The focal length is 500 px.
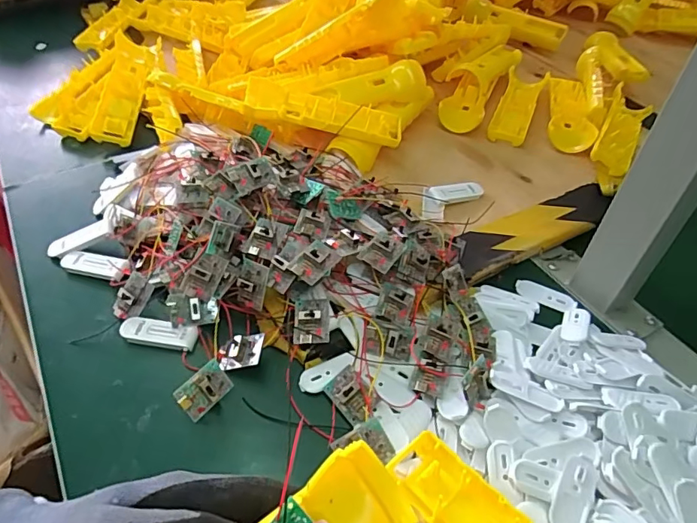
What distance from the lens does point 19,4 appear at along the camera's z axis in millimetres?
769

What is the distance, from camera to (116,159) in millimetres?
525

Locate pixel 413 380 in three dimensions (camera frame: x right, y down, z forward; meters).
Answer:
(0.046, 0.084, 0.356)

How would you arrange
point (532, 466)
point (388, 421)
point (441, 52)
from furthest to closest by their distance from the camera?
point (441, 52) > point (388, 421) > point (532, 466)

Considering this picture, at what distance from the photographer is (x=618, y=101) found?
0.571 m

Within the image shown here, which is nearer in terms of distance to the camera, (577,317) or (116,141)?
(577,317)

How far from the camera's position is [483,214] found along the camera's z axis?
1.534ft

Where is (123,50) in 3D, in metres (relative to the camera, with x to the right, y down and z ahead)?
(-0.279, -0.262, 0.622)

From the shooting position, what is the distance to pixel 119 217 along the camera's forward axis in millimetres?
449

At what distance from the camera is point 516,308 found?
391 millimetres

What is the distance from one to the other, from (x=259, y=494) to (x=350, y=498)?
0.149 ft

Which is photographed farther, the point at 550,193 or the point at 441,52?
the point at 441,52

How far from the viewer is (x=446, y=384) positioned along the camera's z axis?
34.8 centimetres

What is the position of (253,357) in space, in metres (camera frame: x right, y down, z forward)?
(-0.067, 0.068, 0.359)

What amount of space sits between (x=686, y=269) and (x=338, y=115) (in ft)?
1.430

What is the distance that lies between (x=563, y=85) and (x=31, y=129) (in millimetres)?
646

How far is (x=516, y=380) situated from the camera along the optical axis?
1.114 ft

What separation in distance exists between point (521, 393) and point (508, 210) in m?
0.206

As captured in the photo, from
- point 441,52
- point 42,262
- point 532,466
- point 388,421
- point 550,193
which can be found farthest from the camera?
point 441,52

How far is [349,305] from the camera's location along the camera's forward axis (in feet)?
1.263

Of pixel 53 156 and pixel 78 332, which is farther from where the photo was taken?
pixel 53 156

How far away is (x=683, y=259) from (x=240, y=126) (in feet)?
1.712

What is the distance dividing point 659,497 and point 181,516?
0.844 feet
